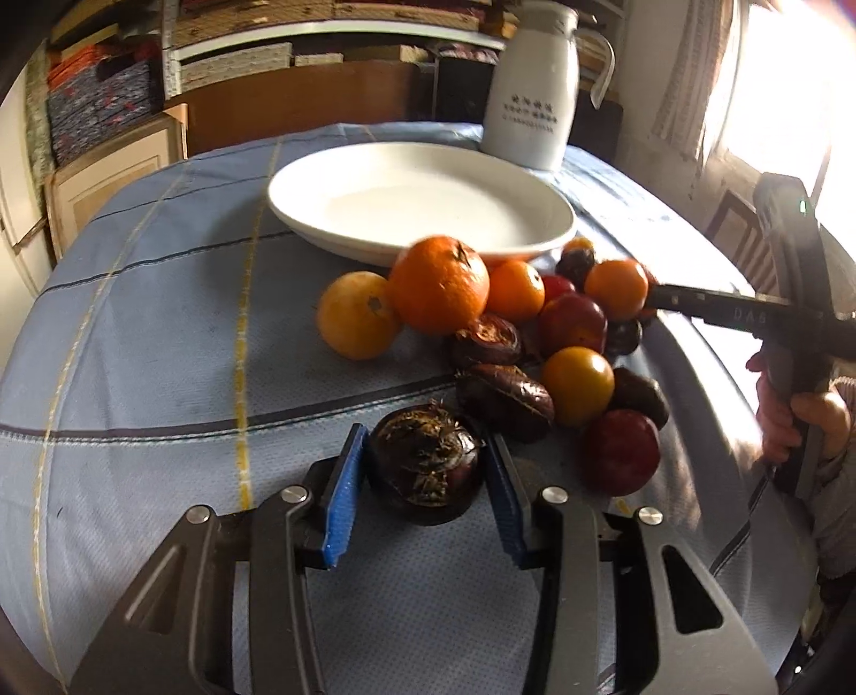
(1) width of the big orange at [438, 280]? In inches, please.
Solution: 1.7
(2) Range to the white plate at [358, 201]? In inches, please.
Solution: 10.5
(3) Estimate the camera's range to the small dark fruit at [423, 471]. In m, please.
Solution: 0.095
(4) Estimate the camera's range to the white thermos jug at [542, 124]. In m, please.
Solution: 0.374
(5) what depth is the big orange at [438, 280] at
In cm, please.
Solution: 12.9
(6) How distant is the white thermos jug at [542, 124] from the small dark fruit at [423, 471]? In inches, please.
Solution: 19.5
